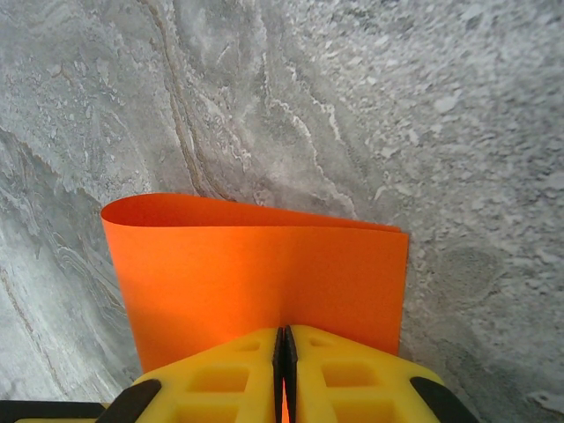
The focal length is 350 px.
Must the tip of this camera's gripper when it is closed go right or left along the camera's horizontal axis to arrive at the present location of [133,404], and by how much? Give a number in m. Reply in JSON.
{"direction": "left", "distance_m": 0.026}

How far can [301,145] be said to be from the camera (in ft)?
0.272

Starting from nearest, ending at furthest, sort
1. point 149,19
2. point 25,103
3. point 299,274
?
point 299,274 → point 149,19 → point 25,103

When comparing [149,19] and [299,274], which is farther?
[149,19]

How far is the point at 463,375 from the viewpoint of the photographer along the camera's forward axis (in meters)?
0.069

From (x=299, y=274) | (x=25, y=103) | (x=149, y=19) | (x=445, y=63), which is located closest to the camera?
(x=445, y=63)

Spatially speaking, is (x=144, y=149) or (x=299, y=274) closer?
(x=299, y=274)

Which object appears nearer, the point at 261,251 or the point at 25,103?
the point at 261,251

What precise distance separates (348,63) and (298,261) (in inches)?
1.82

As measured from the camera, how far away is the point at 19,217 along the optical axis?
21.4 cm

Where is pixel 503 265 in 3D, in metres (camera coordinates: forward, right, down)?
(0.062, 0.040, 0.010)

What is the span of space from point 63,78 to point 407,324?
0.548ft

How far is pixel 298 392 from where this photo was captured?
0.202ft

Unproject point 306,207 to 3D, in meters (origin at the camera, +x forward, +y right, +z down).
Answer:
(0.085, 0.006, -0.001)

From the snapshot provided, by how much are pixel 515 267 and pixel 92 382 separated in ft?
0.693

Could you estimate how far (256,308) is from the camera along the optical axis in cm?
9.2

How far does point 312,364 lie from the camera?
0.223ft

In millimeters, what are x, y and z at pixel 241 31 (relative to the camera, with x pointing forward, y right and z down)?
(88, -11, -47)

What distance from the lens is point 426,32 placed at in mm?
63

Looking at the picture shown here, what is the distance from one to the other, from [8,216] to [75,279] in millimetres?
96

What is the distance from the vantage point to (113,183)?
0.139 meters

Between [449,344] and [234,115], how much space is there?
0.247ft

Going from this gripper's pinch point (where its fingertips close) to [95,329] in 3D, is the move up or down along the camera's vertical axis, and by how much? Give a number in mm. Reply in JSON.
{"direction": "down", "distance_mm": 24}

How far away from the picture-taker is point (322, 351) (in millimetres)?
74

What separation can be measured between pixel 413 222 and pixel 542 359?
0.032 m

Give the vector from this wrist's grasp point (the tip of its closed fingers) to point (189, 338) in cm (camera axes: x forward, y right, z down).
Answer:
(1.1, -3.0, 0.3)

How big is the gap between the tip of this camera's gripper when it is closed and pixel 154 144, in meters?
0.078
